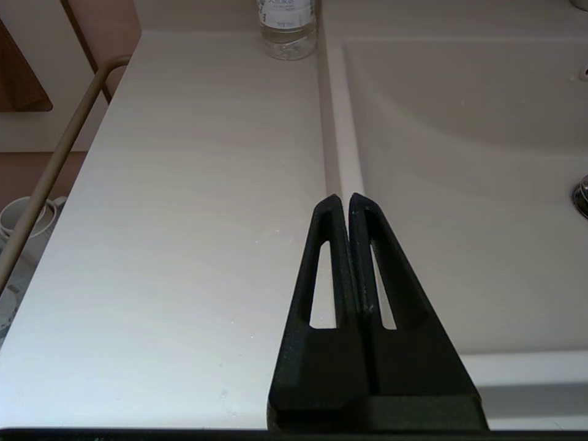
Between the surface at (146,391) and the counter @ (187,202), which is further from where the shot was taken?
The counter @ (187,202) lies farther out.
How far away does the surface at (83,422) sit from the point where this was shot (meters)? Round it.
0.23 meters, roughly.
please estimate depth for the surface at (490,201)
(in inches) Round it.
Looks like 16 inches.
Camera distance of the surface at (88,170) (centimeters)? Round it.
35 centimeters from the camera.
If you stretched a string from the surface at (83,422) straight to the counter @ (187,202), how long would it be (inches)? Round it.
Looks like 7 inches.
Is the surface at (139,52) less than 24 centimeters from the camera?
no
